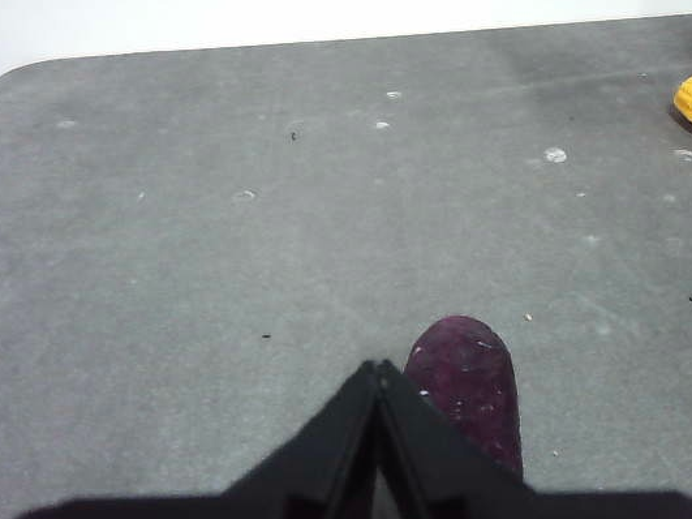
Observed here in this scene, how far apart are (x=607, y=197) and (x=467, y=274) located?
12.4 centimetres

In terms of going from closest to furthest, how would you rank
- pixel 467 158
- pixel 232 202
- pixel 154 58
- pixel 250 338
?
pixel 250 338 < pixel 232 202 < pixel 467 158 < pixel 154 58

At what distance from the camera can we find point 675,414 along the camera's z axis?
0.237 meters

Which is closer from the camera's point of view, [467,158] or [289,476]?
[289,476]

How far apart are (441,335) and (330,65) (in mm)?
467

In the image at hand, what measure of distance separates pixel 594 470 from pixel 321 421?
164mm

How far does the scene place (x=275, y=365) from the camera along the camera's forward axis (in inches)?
11.06

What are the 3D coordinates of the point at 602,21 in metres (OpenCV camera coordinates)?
(0.301, -0.280, 0.685)

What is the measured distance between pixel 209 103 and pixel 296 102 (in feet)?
0.273

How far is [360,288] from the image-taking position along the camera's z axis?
32.3 centimetres

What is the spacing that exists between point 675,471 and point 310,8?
2.051 feet

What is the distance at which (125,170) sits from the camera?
1.531 ft

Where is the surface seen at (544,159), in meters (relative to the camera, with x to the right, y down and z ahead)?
(0.144, -0.073, 0.425)

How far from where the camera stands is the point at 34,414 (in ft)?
0.888

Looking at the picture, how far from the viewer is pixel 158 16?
2.290 feet

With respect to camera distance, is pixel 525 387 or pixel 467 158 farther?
pixel 467 158

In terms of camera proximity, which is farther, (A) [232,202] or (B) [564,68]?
(B) [564,68]

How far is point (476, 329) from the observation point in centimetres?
23.2

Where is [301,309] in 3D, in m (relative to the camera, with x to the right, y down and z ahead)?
(-0.023, 0.026, 0.313)

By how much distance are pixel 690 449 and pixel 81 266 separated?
32.8cm

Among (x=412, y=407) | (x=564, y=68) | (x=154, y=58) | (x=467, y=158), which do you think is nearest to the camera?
(x=412, y=407)

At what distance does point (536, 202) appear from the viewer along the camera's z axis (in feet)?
1.237

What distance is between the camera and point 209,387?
273 millimetres
